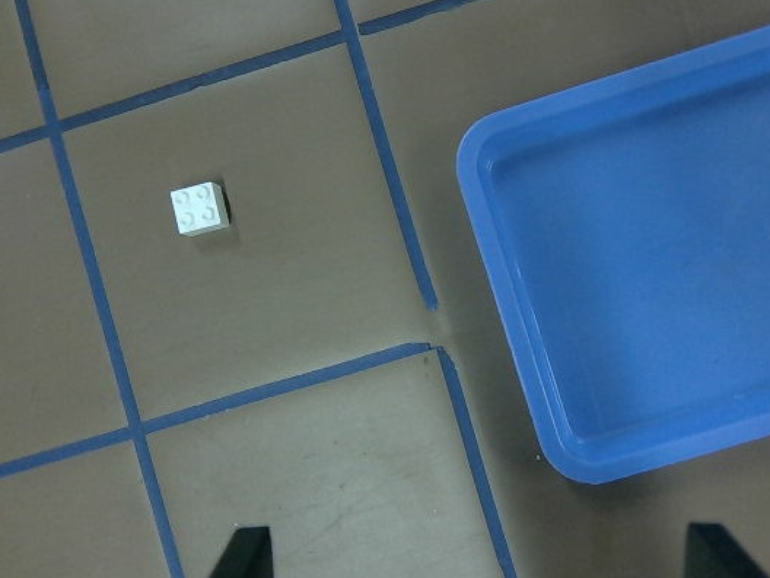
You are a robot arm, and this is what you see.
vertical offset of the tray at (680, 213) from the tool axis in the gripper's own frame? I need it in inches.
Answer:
up: 3.0
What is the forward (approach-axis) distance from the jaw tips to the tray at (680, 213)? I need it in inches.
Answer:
13.5
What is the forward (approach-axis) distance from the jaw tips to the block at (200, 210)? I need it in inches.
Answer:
13.6
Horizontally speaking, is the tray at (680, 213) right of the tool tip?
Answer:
Yes
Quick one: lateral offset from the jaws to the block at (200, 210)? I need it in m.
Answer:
left: 0.183
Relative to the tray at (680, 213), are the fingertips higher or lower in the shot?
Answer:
Lower
